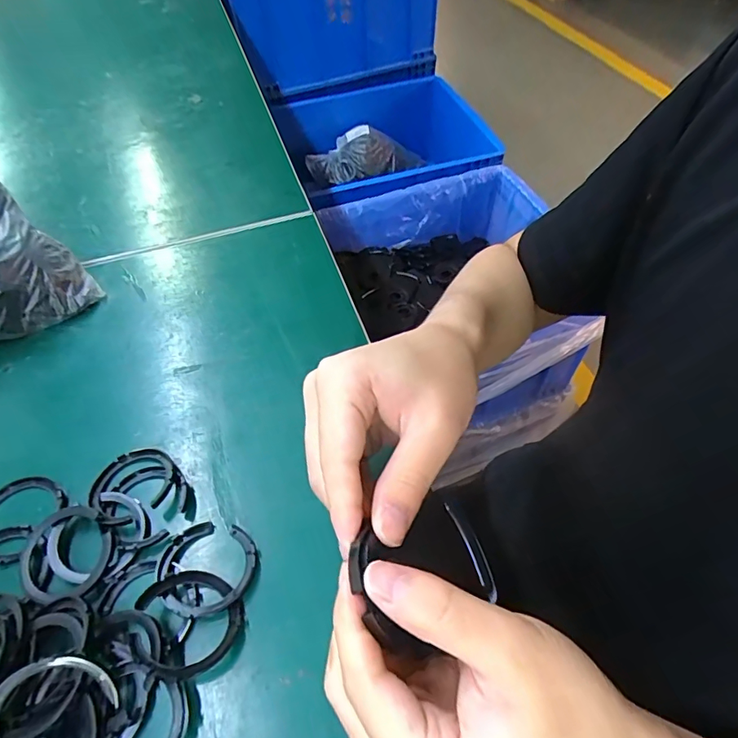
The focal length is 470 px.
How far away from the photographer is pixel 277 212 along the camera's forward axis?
1.449 ft

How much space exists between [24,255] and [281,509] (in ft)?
0.87

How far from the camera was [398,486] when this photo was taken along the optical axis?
0.19m

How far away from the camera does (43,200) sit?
17.71 inches

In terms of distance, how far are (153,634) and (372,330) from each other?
67.7 centimetres

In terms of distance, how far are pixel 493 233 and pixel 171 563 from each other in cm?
93.9

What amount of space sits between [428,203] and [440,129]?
0.47 m

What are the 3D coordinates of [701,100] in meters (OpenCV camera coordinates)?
(0.167, -0.134, 0.244)

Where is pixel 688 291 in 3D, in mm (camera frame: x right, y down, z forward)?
(156, -37, 231)

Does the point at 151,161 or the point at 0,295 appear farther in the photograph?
the point at 151,161

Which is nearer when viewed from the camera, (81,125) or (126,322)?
(126,322)

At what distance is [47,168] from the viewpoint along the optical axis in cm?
49.2

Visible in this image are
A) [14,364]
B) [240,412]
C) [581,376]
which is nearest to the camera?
[240,412]

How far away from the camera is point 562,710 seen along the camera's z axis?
0.481 ft

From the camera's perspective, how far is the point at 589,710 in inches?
5.92

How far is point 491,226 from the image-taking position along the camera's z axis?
1.02 meters

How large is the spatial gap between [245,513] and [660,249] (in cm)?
27.1

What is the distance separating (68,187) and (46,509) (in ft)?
1.12

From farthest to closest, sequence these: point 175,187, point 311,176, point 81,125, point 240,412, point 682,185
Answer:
point 311,176
point 81,125
point 175,187
point 240,412
point 682,185

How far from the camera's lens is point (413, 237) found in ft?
3.35

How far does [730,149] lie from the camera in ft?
0.74

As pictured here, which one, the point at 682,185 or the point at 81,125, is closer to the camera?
the point at 682,185

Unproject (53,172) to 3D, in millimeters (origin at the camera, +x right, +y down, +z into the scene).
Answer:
(-321, -198, 486)
